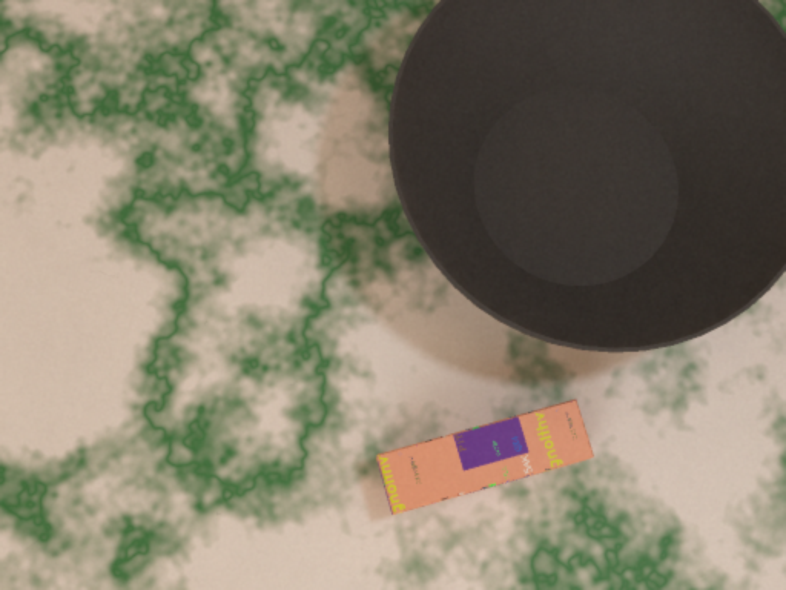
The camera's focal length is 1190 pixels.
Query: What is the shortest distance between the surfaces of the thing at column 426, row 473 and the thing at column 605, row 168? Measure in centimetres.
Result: 3.2cm.
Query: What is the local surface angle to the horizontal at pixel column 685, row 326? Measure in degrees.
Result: 70°.
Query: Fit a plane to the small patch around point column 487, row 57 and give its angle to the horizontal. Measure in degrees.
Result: 55°.
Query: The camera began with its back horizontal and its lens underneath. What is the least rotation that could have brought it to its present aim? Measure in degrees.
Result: 12°.
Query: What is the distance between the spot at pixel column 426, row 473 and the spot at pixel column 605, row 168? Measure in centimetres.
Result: 17.5cm.
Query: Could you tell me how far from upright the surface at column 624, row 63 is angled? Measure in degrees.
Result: 39°.
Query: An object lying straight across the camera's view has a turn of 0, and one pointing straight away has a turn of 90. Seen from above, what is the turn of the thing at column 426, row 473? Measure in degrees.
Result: 16°.
